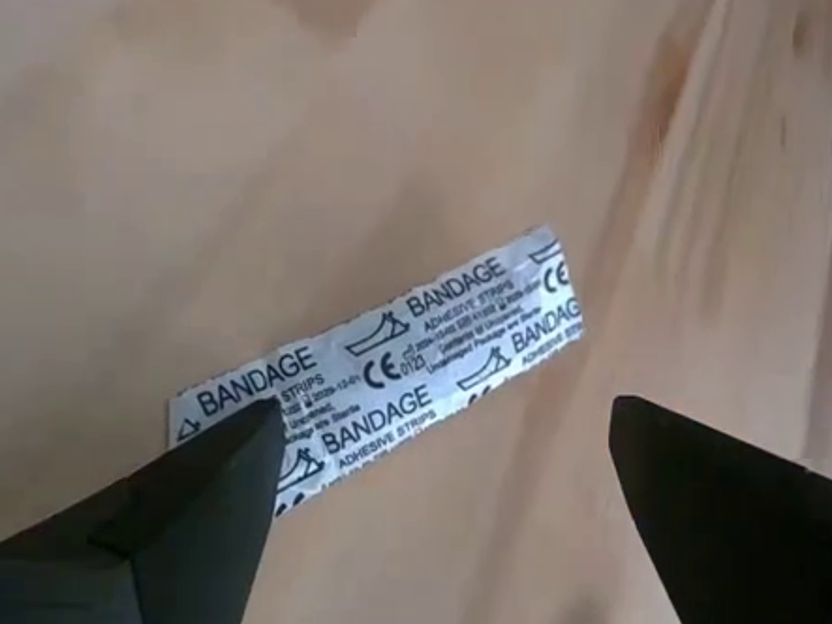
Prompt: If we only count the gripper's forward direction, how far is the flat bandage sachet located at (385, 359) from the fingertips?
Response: 0.9 centimetres.

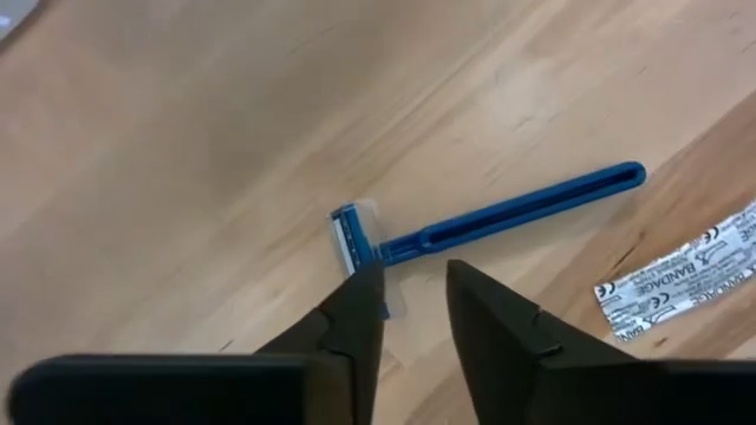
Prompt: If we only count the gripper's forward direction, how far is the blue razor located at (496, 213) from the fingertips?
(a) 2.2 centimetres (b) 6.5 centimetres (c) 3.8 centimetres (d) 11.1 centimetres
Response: (c)

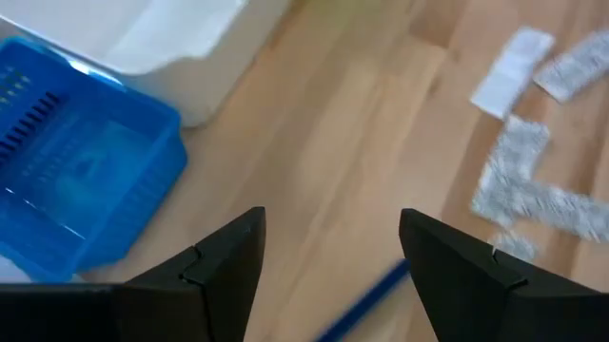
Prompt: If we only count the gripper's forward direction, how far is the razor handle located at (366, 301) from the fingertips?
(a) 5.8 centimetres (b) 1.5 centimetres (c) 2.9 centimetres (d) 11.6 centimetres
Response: (a)

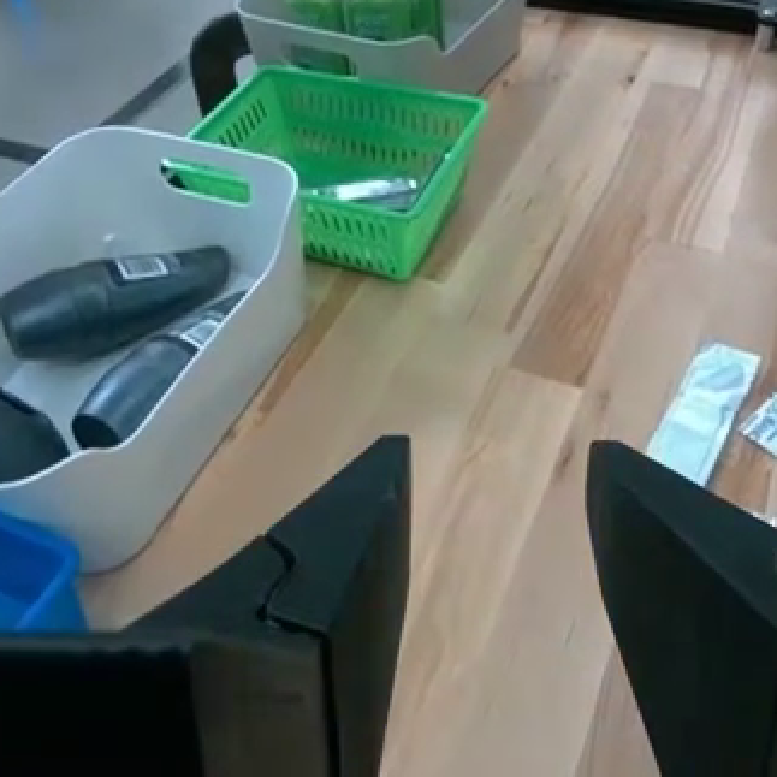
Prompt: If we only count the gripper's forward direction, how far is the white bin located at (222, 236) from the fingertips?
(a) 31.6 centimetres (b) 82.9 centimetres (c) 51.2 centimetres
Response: (a)

